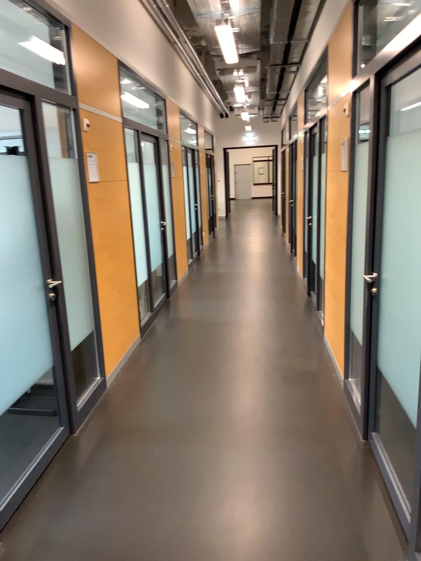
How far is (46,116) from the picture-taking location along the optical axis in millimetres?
2768

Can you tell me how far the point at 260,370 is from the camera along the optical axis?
12.5ft

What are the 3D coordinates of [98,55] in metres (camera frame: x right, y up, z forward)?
(-0.89, 1.77, 3.74)

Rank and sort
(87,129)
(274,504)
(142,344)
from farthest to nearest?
1. (142,344)
2. (87,129)
3. (274,504)

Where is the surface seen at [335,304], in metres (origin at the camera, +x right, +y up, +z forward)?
(0.92, -0.22, 3.39)

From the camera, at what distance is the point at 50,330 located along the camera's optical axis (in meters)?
2.79

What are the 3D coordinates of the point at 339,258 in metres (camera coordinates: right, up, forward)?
(0.92, 0.11, 3.27)

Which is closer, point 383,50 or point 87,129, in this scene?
point 383,50

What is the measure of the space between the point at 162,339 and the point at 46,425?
1.67 metres

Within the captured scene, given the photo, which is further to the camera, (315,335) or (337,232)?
(315,335)

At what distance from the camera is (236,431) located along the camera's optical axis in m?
2.92

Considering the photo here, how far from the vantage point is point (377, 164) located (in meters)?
2.38

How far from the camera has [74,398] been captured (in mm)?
3150

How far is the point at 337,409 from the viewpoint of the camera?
313 centimetres

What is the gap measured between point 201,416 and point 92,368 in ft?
3.08

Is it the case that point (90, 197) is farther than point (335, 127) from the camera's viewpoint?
Yes

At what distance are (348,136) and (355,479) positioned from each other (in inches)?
80.6

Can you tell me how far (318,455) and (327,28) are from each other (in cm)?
332

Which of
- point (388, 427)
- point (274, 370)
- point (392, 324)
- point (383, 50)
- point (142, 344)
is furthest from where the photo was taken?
point (142, 344)

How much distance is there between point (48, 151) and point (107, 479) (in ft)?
6.29

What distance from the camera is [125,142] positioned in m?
4.54

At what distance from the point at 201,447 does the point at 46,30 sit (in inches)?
124

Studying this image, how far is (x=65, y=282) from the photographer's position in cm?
317
